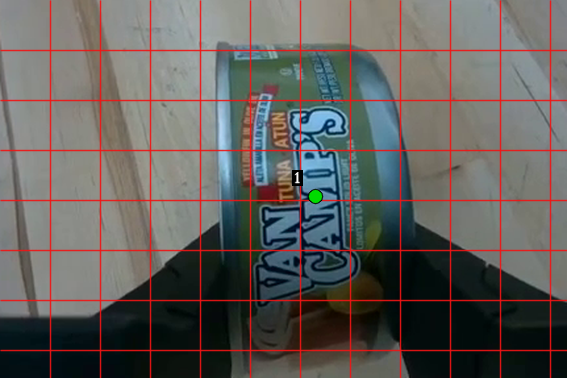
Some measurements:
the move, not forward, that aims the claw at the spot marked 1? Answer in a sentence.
The offset is 0.3 centimeters to the left and 2.0 centimeters up.
